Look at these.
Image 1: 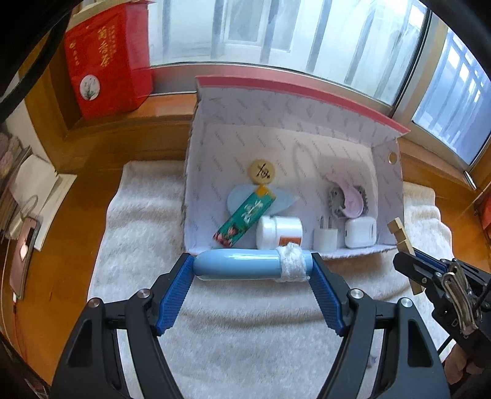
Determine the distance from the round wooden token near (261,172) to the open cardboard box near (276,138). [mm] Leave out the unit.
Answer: 59
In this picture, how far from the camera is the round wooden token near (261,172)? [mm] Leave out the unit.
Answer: 220
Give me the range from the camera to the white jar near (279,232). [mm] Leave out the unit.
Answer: 188
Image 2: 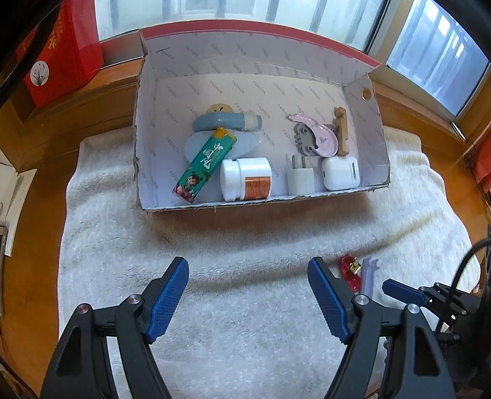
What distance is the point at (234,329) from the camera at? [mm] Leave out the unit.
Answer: 145
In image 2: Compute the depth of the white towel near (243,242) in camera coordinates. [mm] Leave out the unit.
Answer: 187
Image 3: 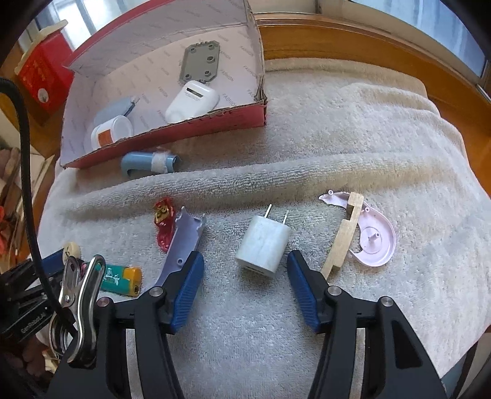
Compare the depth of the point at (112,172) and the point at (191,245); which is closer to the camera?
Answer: point at (191,245)
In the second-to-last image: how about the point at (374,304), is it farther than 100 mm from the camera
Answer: No
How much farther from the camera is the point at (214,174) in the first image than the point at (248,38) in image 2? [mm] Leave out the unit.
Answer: 74
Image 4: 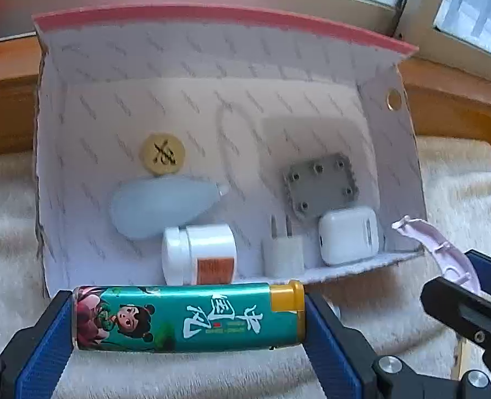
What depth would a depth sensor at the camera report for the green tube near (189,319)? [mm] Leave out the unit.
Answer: 105
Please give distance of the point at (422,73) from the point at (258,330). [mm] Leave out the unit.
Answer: 419
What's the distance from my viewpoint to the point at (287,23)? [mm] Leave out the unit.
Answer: 201
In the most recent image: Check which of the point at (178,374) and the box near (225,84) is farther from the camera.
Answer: box near (225,84)
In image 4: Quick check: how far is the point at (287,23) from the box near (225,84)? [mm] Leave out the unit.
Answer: 86
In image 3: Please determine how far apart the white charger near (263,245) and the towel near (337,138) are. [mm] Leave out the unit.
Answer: 124
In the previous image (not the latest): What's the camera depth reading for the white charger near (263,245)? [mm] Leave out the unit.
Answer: 103
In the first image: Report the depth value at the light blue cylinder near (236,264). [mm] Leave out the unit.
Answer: 99
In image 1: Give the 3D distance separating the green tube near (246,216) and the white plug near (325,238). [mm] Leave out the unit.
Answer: 99
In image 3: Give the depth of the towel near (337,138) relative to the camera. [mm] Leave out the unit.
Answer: 153
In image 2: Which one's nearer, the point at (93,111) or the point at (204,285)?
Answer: point at (204,285)
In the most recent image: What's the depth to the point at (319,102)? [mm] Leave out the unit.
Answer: 295
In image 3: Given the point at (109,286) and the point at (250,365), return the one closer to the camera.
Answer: point at (250,365)
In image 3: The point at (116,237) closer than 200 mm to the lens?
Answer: Yes
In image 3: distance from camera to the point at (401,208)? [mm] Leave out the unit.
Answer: 119
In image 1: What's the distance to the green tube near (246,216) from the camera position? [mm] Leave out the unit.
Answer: 200
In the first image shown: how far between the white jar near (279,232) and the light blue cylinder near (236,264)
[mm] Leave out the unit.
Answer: 97
